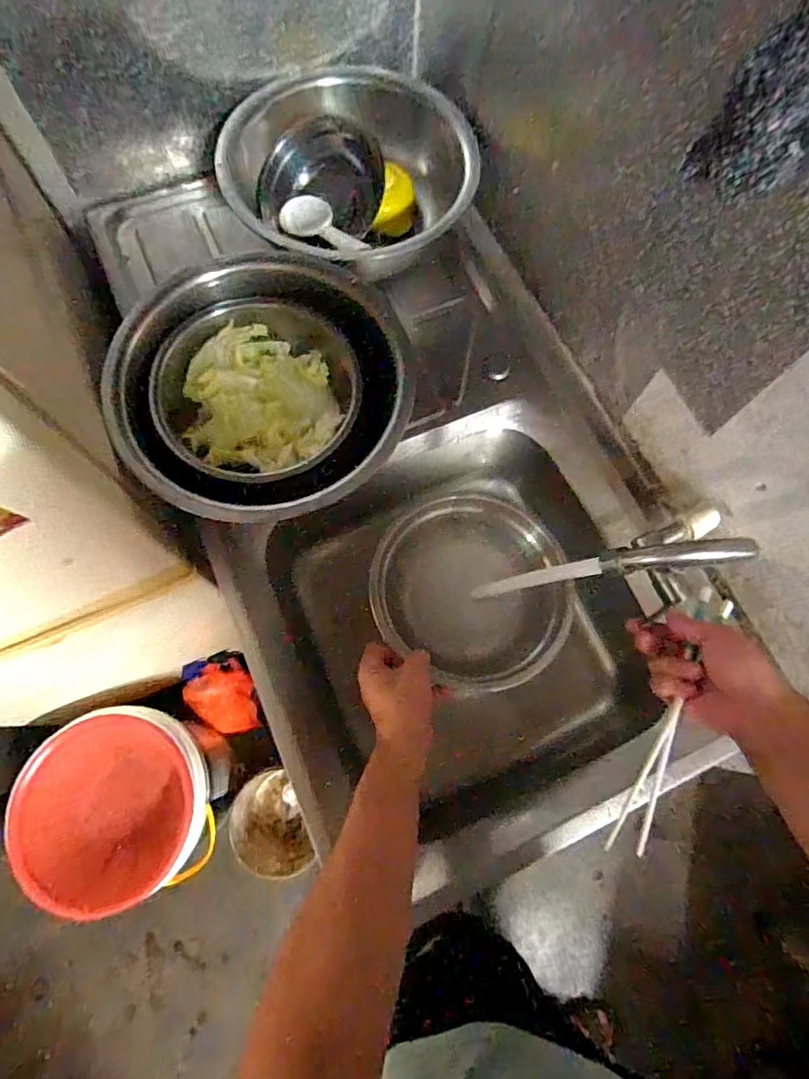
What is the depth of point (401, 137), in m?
0.671
